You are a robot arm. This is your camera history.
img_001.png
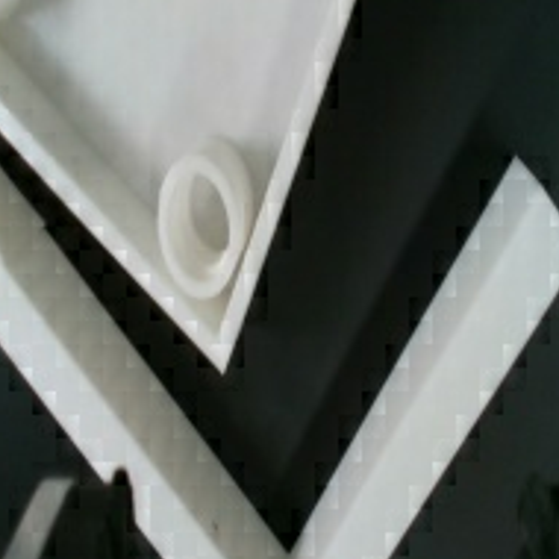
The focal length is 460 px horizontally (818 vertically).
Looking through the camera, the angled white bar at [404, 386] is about 0.192 m away.
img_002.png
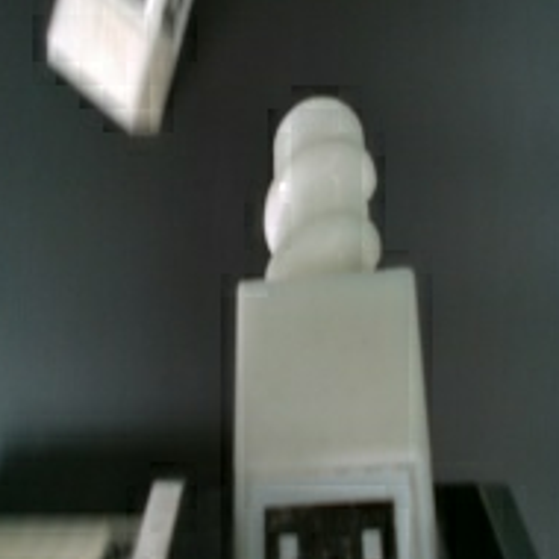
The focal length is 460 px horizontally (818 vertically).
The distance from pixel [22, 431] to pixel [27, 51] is 0.086 m.
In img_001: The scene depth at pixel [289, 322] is 0.211 m.
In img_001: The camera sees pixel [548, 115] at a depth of 0.177 m.
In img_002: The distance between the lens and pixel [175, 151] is 0.183 m.
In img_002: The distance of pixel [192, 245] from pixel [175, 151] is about 0.022 m.
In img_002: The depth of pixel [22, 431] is 0.196 m.
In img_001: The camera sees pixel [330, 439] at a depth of 0.219 m.
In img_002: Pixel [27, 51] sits 0.180 m from the camera.
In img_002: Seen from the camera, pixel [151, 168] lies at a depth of 0.184 m.
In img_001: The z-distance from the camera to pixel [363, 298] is 0.203 m.
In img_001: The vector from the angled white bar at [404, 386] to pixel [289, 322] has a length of 0.053 m.
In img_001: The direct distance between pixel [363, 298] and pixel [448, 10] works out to 0.074 m.
